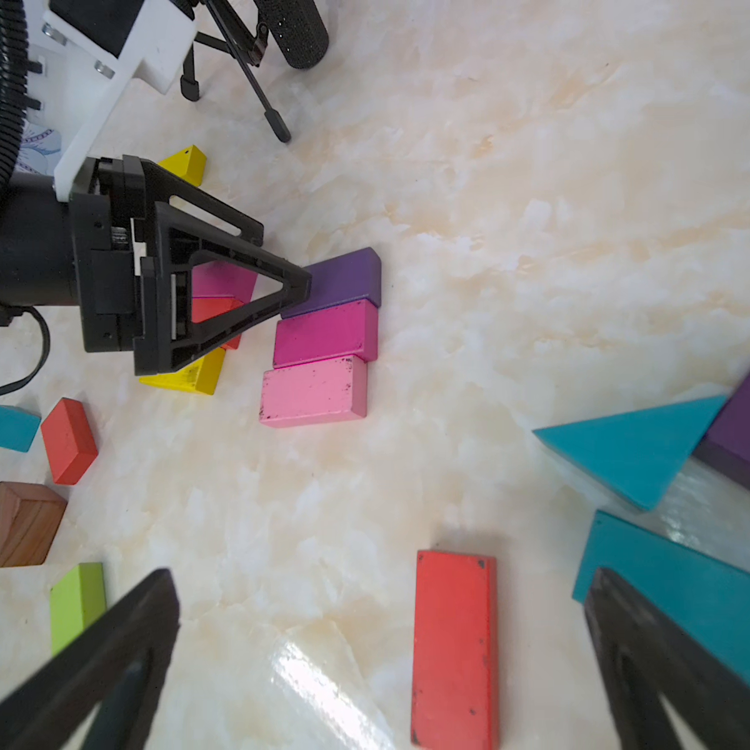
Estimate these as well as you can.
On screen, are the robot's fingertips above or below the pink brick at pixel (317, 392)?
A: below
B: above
A
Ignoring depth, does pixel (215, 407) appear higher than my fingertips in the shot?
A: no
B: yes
B
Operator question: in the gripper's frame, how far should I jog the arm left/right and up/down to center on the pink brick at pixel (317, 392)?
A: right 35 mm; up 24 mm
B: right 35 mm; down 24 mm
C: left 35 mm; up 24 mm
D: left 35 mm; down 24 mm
D
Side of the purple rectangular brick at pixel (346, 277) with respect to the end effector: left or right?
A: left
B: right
A
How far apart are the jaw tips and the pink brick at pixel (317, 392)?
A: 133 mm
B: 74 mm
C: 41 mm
A
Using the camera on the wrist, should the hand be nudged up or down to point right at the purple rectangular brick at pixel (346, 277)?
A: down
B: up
B
